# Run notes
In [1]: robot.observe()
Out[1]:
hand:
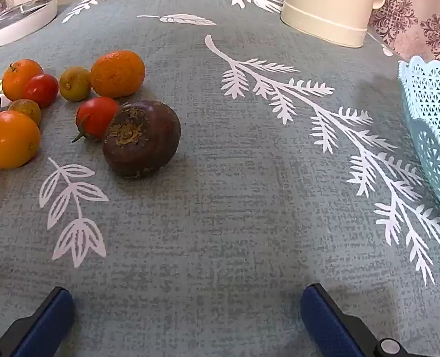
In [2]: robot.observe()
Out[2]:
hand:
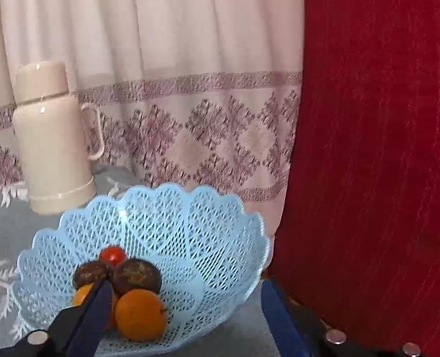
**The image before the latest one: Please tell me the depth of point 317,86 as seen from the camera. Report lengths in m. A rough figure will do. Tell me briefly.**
From where the picture was taken, point 317,86 is about 0.22 m away.

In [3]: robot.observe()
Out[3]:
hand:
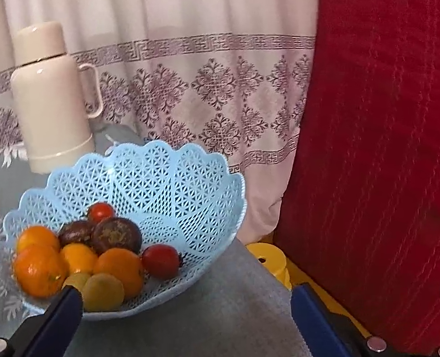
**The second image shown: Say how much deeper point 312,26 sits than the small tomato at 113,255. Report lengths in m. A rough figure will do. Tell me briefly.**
Taking the small tomato at 113,255 as the reference, point 312,26 is farther away by 0.70 m.

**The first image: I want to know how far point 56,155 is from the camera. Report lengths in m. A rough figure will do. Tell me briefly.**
The camera is separated from point 56,155 by 0.15 m.

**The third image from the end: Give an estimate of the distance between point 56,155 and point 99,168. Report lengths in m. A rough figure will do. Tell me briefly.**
From point 56,155 to point 99,168 it is 0.03 m.

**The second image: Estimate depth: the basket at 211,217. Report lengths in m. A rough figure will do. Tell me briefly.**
The depth of the basket at 211,217 is 0.28 m.

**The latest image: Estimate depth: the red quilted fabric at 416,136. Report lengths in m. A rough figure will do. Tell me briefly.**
The depth of the red quilted fabric at 416,136 is 0.66 m.

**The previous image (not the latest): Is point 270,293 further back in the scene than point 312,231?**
no

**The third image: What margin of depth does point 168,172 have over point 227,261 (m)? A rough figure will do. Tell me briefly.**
The depth of point 168,172 exceeds that of point 227,261 by 0.07 m.

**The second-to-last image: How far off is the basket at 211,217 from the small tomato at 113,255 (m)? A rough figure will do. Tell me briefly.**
The small tomato at 113,255 and the basket at 211,217 sit about 0.11 m from each other.

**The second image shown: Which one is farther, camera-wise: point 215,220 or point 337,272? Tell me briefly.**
Looking at point 215,220 and point 337,272, the one further back is point 337,272.

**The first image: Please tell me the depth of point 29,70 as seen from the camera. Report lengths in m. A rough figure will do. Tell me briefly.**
Measured from the camera, point 29,70 is 0.18 m away.

